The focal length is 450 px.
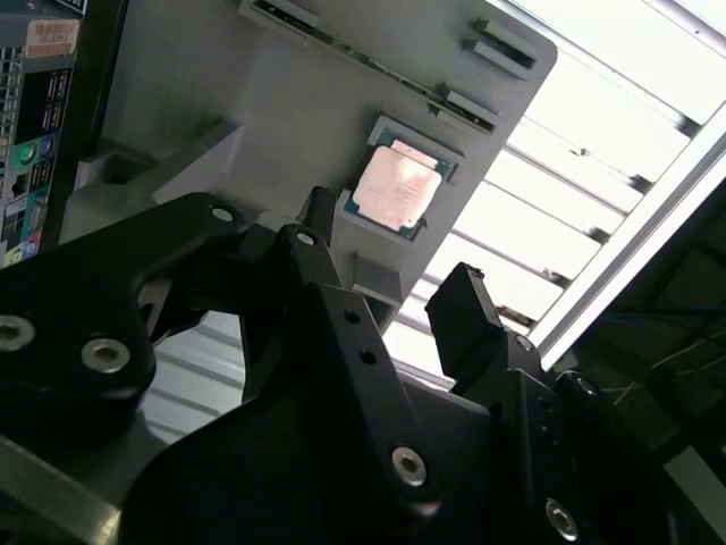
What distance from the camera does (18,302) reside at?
2.46 inches

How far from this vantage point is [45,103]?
0.750 ft

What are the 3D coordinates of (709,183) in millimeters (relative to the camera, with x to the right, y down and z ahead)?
(219, -55, 280)

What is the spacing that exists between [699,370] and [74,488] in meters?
1.732

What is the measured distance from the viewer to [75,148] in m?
0.259

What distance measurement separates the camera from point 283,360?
9.3 centimetres

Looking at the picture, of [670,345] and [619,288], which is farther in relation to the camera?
[670,345]

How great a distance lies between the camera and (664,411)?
1468 millimetres

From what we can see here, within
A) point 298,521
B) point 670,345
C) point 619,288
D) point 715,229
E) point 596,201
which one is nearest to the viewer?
point 298,521

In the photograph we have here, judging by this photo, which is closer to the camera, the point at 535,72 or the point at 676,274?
the point at 535,72

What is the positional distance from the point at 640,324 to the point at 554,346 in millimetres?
1146

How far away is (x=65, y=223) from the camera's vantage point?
142mm

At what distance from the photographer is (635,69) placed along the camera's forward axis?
25.1 cm

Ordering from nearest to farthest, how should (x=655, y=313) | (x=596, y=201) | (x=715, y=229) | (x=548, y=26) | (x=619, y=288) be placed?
(x=548, y=26) < (x=596, y=201) < (x=619, y=288) < (x=715, y=229) < (x=655, y=313)

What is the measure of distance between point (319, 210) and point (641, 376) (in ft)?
5.162

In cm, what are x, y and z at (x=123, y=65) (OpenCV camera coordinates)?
(-13.2, -11.3, 24.6)

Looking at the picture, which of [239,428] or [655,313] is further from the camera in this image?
[655,313]

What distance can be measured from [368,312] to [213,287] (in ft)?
0.120

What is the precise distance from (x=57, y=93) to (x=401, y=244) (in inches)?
8.14

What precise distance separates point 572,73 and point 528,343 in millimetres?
198

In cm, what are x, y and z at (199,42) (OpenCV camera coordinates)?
(-8.8, -12.3, 24.0)

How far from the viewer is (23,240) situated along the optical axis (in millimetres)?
263

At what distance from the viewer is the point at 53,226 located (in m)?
0.280
